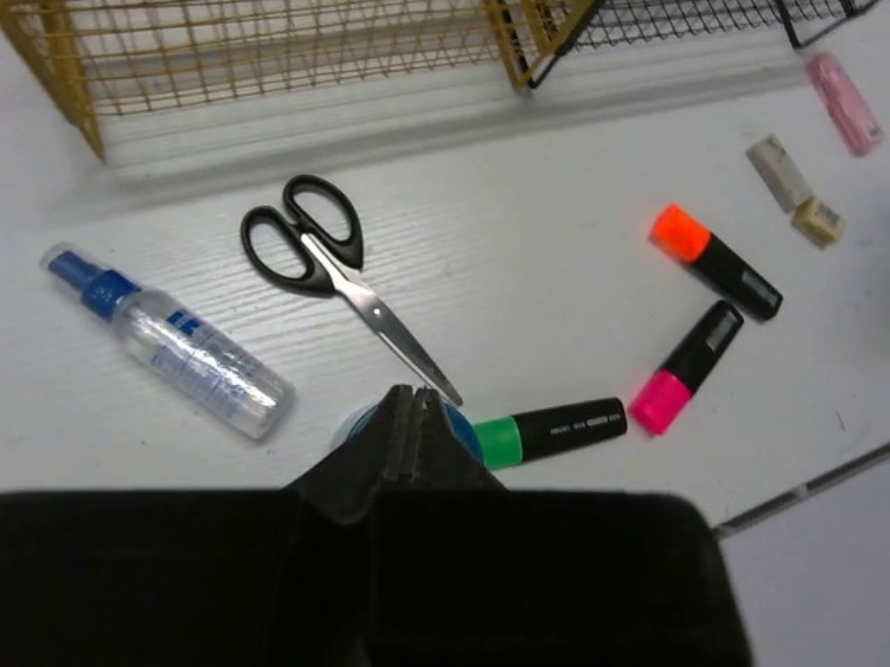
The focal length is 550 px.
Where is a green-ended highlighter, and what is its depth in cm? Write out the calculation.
Position in the image: (518, 438)
Opposite edges: (546, 409), (557, 452)
Size in pixels = √((557 − 546)² + (452 − 409)²) = 44 px
Real size ≈ 2.5 cm
Depth = focal length × real size ÷ size in pixels = 550 × 2.5 ÷ 44 = 31.2 cm
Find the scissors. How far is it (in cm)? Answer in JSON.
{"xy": [331, 260], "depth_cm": 30.7}
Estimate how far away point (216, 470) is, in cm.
27.8
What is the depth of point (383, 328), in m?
0.309
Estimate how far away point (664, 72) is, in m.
0.392
